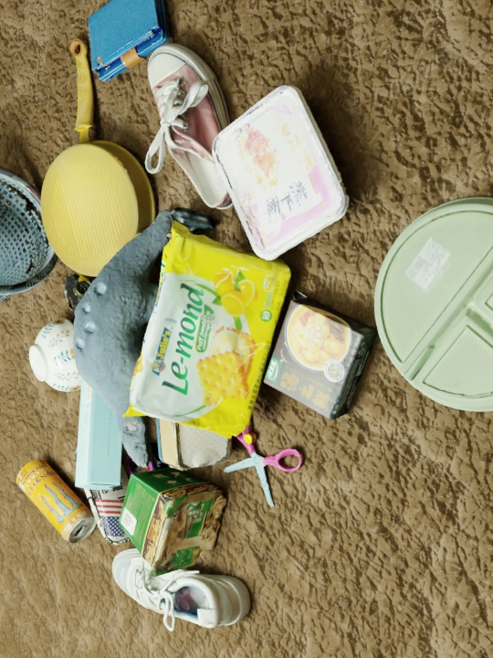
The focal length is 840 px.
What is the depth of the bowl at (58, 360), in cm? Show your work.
Edge pixels: (64, 320), (64, 391)
Actual span across the line of sight: about 10.9 cm
Apparent span = 391 - 320 = 71 px
Depth = focal length * actual span / apparent span = 840 * 10.9 / 71 = 129.0 cm
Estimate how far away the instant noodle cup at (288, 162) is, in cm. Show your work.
Edge pixels: (250, 107), (311, 237)
Actual span across the line of sight: about 17.1 cm
Apparent span = sqrt((311 - 250)^2 + (237 - 107)^2) = 144 px
Depth = focal length * actual span / apparent span = 840 * 17.1 / 144 = 99.8 cm
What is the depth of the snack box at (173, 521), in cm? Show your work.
Edge pixels: (119, 520), (221, 520)
Actual span across the line of sight: about 13.9 cm
Apparent span = 221 - 119 = 102 px
Depth = focal length * actual span / apparent span = 840 * 13.9 / 102 = 114.5 cm
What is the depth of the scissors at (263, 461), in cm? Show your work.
Edge pixels: (240, 432), (295, 471)
Actual span across the line of sight: about 8.8 cm
Apparent span = sqrt((295 - 240)^2 + (471 - 432)^2) = 67 px
Depth = focal length * actual span / apparent span = 840 * 8.8 / 67 = 110.3 cm
